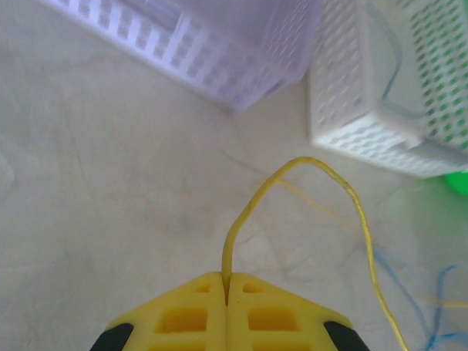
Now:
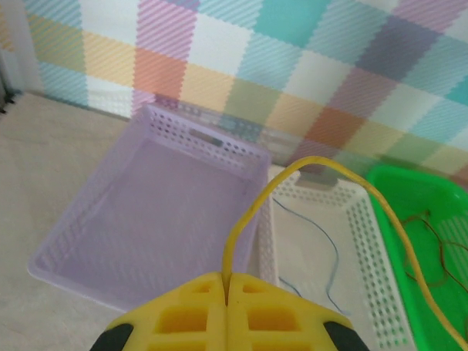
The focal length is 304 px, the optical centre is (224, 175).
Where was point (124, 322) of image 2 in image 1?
on the gripper
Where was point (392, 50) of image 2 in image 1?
out of view
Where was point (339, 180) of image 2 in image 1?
out of view
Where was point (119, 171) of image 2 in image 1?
out of view
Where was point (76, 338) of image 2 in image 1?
[27, 59]
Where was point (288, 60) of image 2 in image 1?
out of view
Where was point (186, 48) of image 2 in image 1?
out of view
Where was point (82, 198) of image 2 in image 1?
out of view
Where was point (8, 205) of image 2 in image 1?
out of view
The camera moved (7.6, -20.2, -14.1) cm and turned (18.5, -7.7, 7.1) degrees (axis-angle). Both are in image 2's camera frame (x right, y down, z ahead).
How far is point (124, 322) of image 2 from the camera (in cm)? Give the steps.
Match in image 1: it moves with the camera, so can't triangulate
Depth ≈ 6.4 cm
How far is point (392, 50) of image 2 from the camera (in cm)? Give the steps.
Match in image 1: out of view, so can't triangulate
Depth ≈ 46.3 cm
